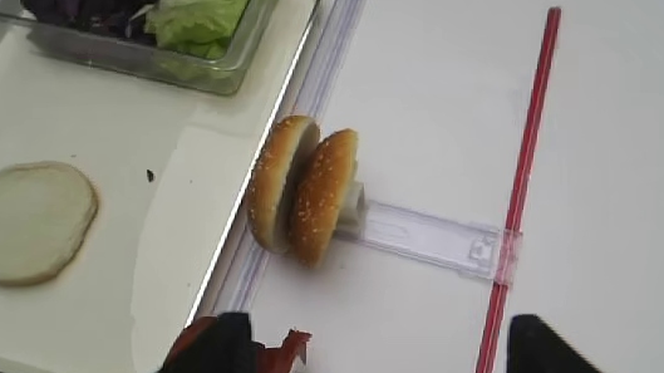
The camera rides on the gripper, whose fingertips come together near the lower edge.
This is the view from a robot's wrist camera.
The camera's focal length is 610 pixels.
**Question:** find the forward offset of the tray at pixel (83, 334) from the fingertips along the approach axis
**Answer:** approx. 23.9 cm

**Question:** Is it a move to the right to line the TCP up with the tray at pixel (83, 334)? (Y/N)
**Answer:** N

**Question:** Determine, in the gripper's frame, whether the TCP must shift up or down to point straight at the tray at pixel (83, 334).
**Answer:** down

